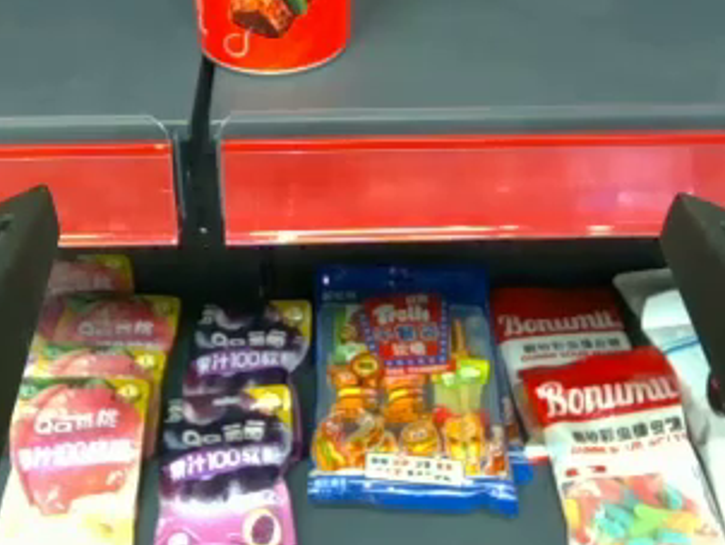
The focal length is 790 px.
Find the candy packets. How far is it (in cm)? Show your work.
Pixel: (416, 397)
Edge pixels: (320, 382), (507, 392)
Apparent span = sqrt((507 - 320)^2 + (392 - 382)^2) = 187 px
Physical span: about 15.6 cm
Distance = focal length * physical span / apparent span = 790 * 15.6 / 187 = 65.9 cm
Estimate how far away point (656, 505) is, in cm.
60.3
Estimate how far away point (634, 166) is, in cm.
29.4
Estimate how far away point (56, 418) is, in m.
0.64
